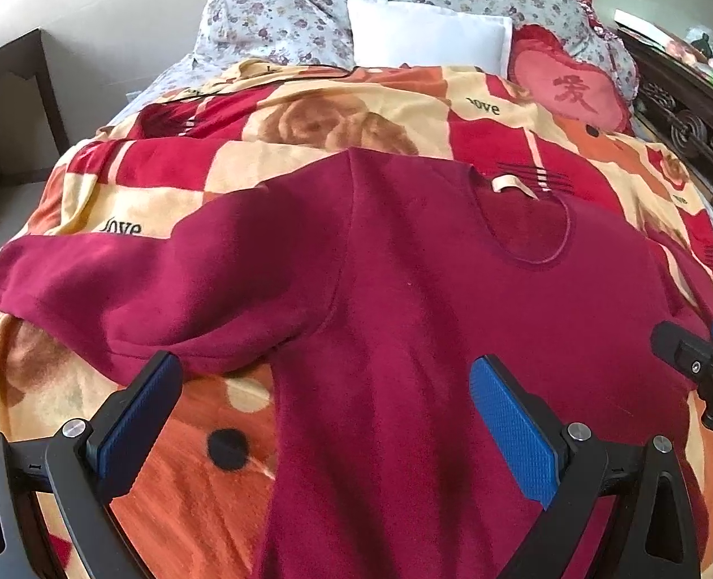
What distance is the spot at pixel 562,136 from the camera at? [mm] A rough figure will do. Answer: 480 millimetres
In this picture, how far from the camera is the spot at pixel 245,305? [mm] A rough figure will do. Answer: 218 millimetres
The spot at pixel 245,305 from the spot at pixel 245,196, distance? [mm] A rough figure will do. Answer: 71 millimetres
Is the spot at pixel 471,208 out past 360 millimetres from the camera? (yes/no) Answer: no
